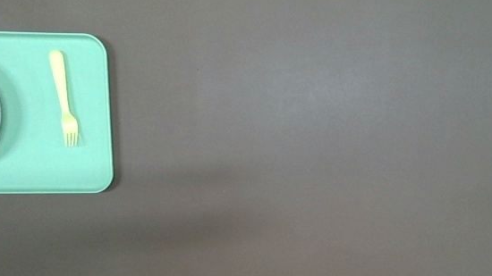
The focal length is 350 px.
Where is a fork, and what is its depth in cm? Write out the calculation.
Position in the image: (64, 98)
Endpoints: (56, 50), (73, 145)
Size in pixels = sqrt((73 - 56)^2 + (145 - 50)^2) = 97 px
Actual size ≈ 15.8 cm
Depth = focal length * actual size / size in pixels = 350 * 15.8 / 97 = 57.0 cm
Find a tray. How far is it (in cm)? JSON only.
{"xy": [42, 160], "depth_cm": 59.1}
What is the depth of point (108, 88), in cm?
58.2
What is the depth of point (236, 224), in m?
0.628
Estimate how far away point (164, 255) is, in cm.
62.8
